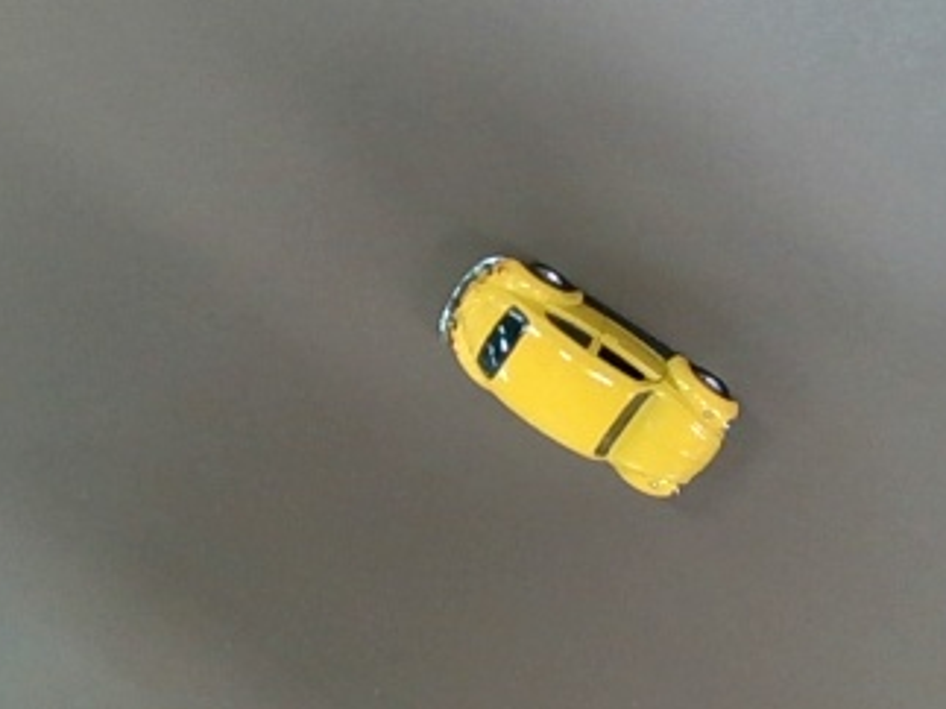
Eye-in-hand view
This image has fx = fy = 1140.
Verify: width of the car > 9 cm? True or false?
False.
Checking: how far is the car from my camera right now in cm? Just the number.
38.3
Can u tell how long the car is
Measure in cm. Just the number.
10.9
